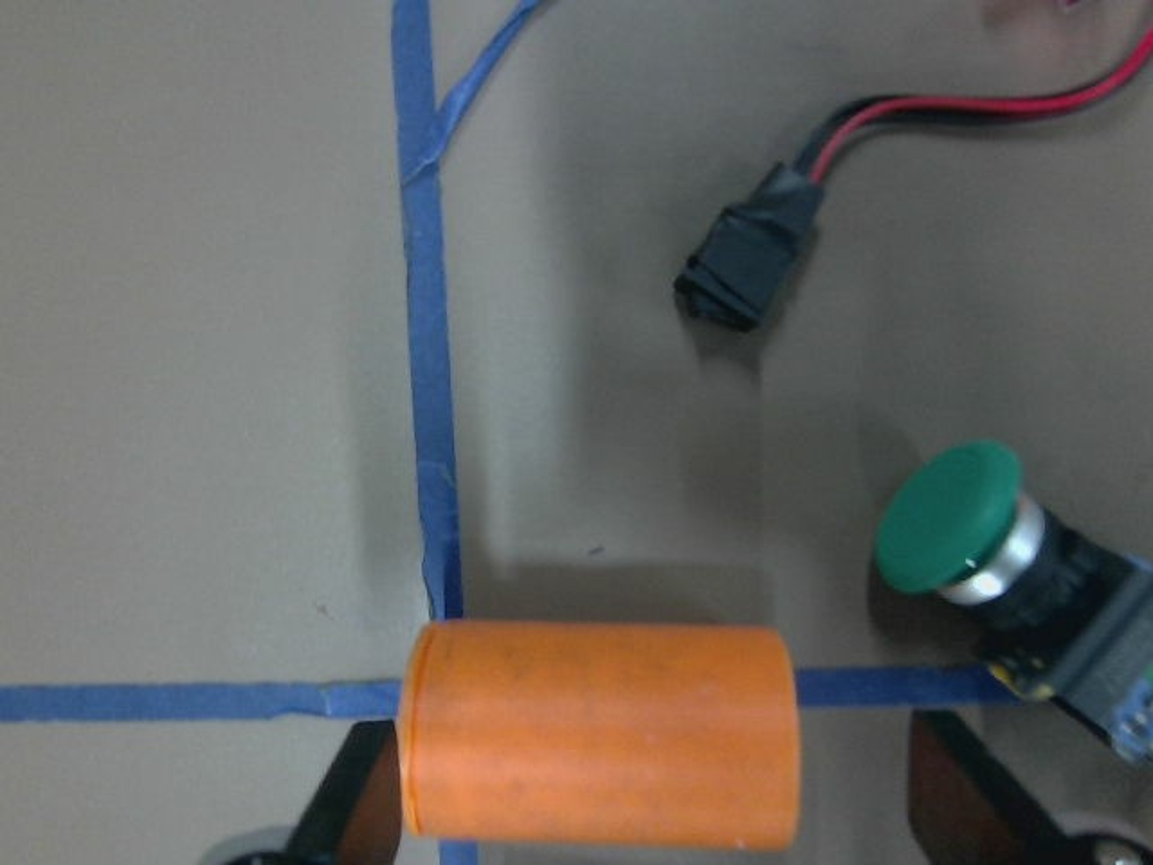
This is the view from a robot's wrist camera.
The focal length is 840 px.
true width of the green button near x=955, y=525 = 0.038m
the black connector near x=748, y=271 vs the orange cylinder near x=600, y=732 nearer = the orange cylinder
